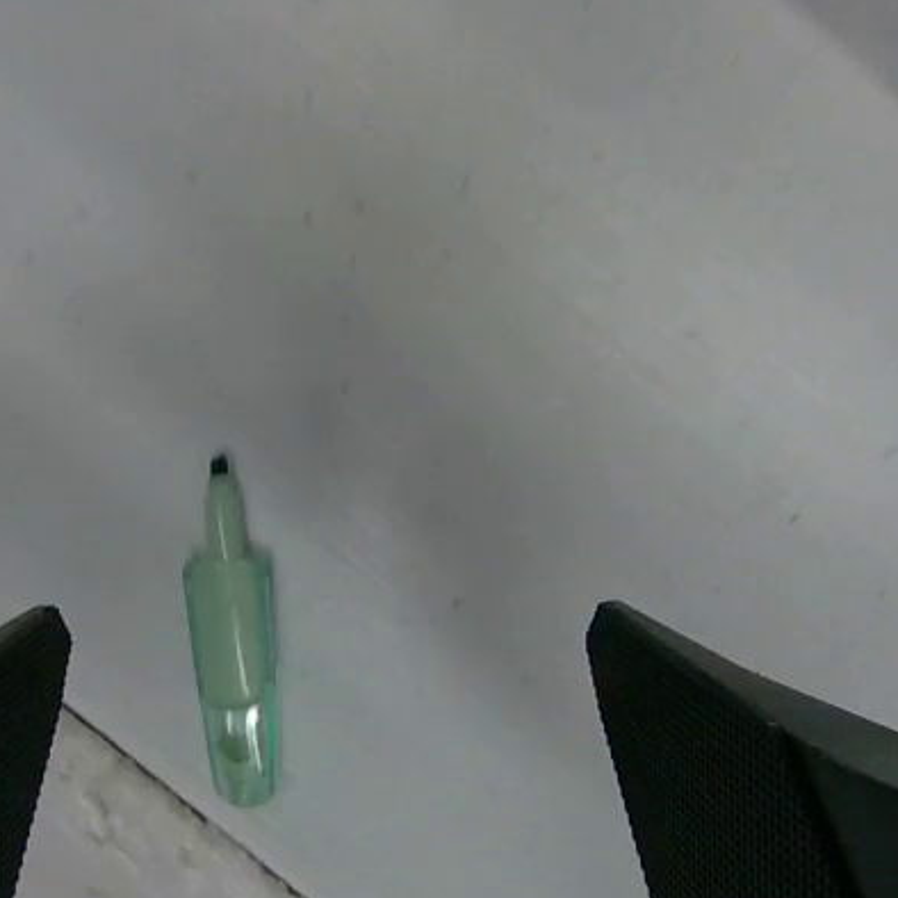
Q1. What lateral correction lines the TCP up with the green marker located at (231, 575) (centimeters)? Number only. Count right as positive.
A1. -3

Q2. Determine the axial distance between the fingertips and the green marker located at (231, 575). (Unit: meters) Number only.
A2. 0.08

